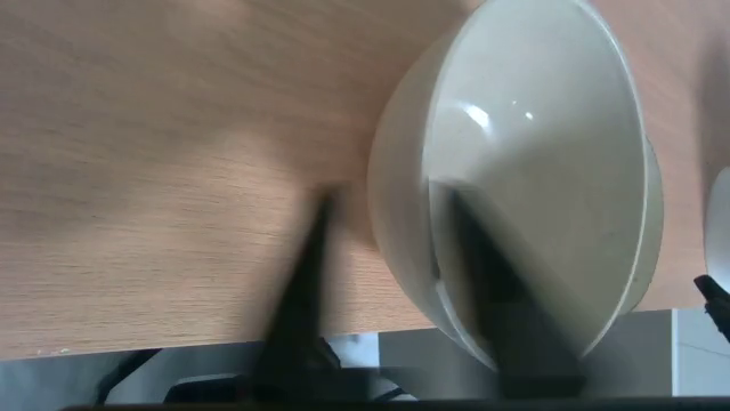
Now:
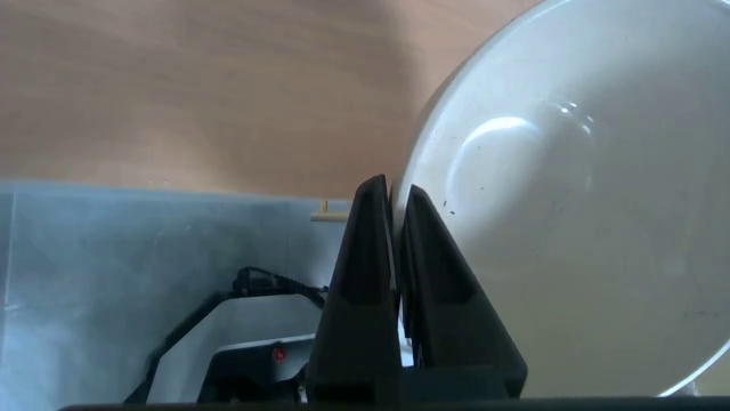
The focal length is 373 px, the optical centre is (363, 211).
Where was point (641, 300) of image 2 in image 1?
out of view
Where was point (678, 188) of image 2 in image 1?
out of view
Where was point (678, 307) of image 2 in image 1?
out of view
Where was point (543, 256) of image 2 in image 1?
out of view
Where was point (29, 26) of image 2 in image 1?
out of view
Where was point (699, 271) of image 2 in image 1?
out of view
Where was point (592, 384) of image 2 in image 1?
out of view
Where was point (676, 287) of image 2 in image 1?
out of view
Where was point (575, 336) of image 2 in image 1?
out of view
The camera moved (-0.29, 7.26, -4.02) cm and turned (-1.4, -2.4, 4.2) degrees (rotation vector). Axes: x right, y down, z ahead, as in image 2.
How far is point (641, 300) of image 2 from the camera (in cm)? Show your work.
Match in image 1: out of view, so can't triangulate
Estimated depth ≈ 15.0 cm
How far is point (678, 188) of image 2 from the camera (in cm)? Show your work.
Match in image 1: out of view, so can't triangulate
Estimated depth ≈ 14.6 cm
